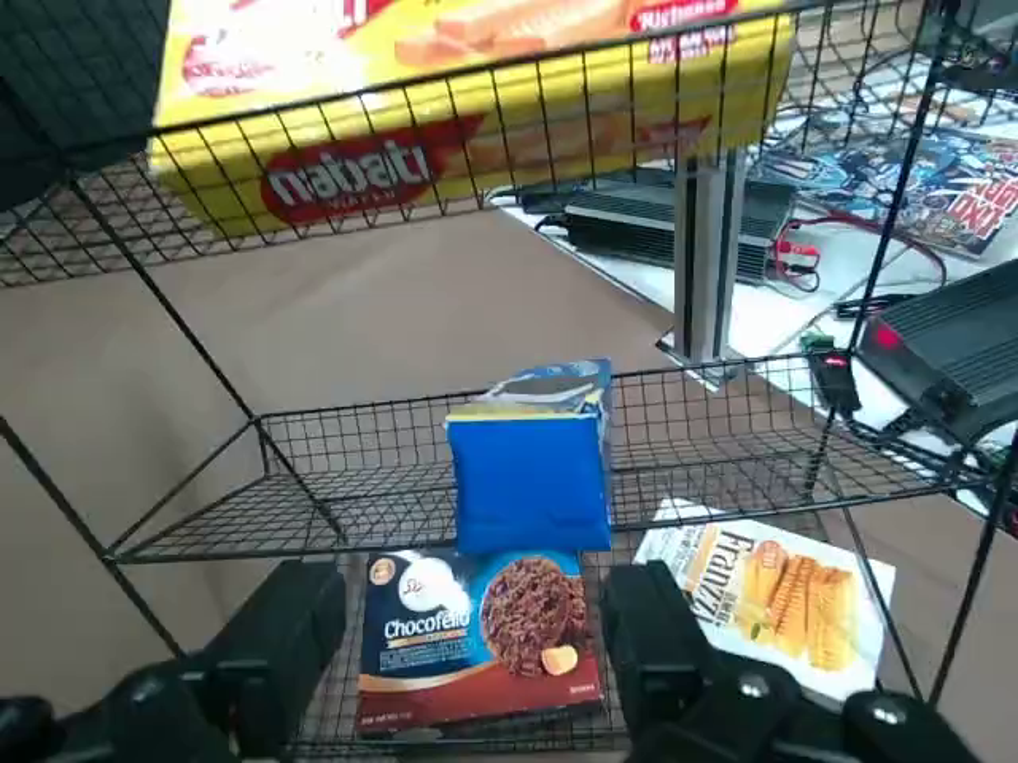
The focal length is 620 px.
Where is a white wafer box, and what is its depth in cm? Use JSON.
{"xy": [780, 596], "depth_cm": 39.7}
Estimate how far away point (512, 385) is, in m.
0.31
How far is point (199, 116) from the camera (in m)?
0.20
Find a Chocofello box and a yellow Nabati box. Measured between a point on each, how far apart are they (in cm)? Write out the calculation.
Chocofello box: at (471, 636), depth ≈ 40.5 cm
Yellow Nabati box: at (358, 131), depth ≈ 18.3 cm
Offset across the image ≈ 24.2 cm
Depth offset = 40.5 - 18.3 = 22.2 cm
Distance = sqrt(offset across the image^2 + depth offset^2) = sqrt(24.2^2 + 22.2^2) = 32.8 cm
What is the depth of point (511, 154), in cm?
19.2
